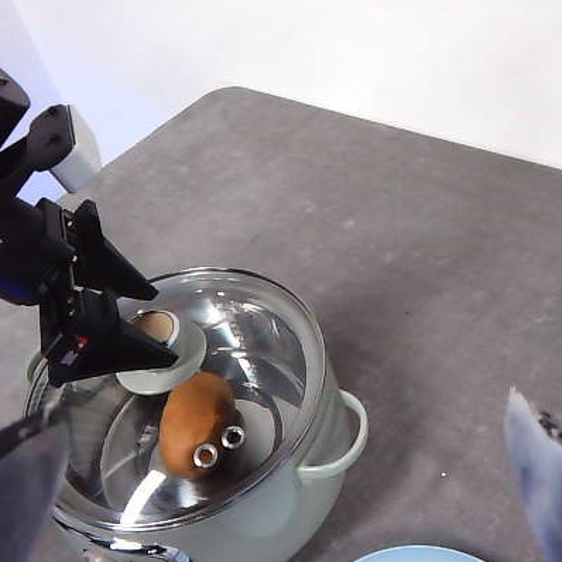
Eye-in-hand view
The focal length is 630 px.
Prompt: Is the orange-brown potato at (199, 410) rightward of where the gripper currently is?
[A] No [B] Yes
Response: [A]

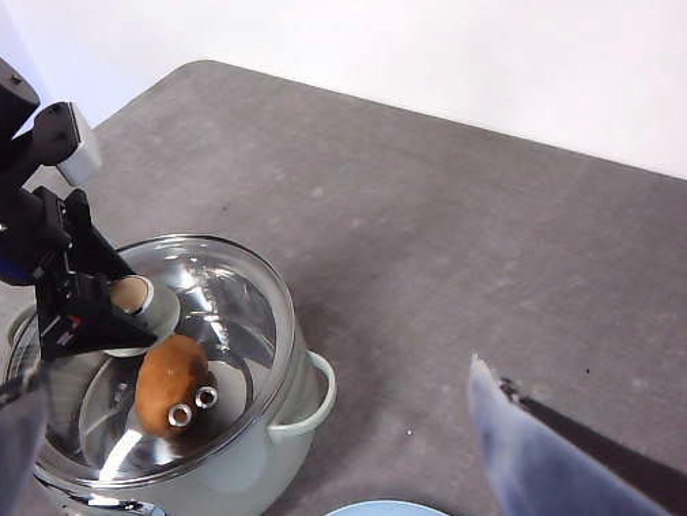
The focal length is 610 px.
Prompt: Is the potato at (168, 377) rightward of where the gripper currently is?
[A] No [B] Yes
Response: [A]

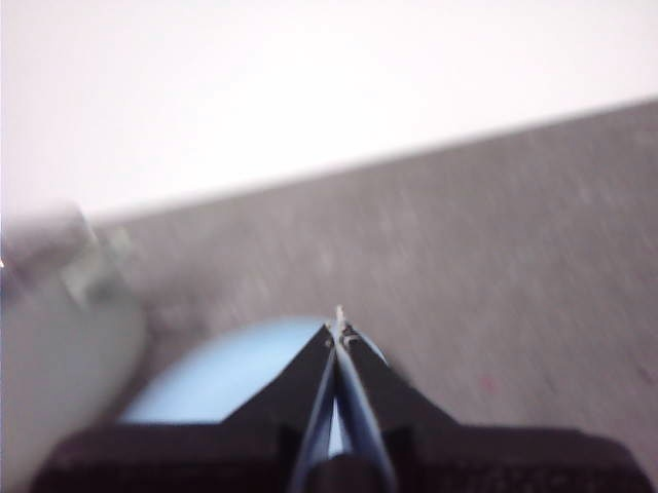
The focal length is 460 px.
Prompt: Is the plate at (227, 375) rightward of where the gripper currently is?
[A] Yes [B] No
Response: [B]

